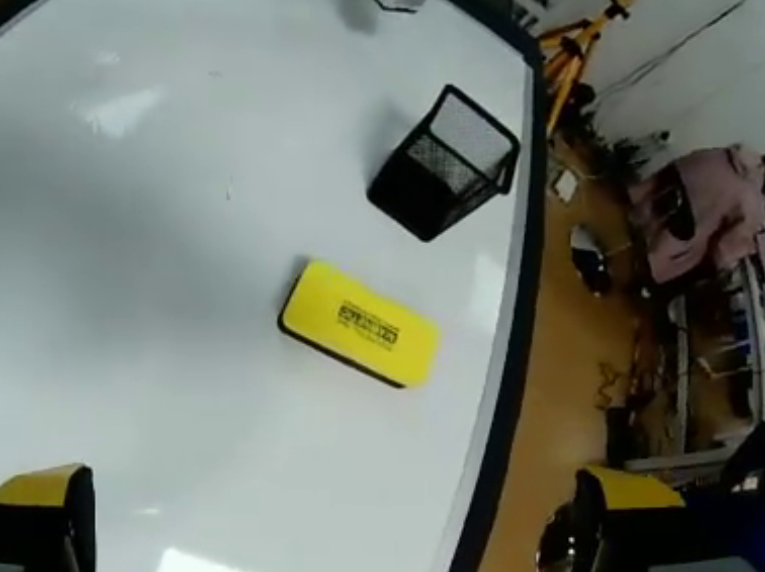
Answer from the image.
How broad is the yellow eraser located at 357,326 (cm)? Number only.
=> 5.3
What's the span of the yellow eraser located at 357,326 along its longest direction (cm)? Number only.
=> 11.2
